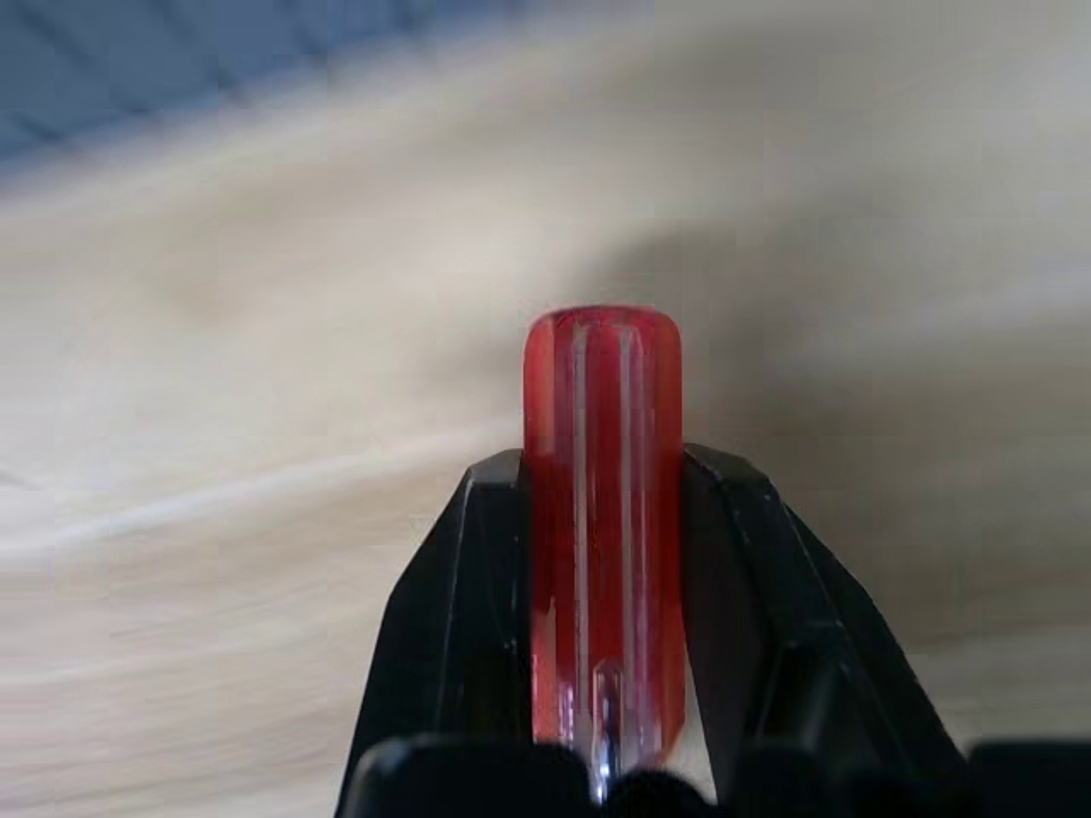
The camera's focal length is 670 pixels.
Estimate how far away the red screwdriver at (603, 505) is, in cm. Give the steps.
Real span ≈ 6.6 cm
Opposite edges: (602, 305), (606, 779)
Span in pixels = √((606 − 602)² + (779 − 305)²) = 474 px
Distance from the camera = focal length × real span / span in pixels = 670 × 6.6 / 474 = 9.3 cm
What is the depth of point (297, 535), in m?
0.150
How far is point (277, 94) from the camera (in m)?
0.172
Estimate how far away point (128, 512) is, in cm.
16.1
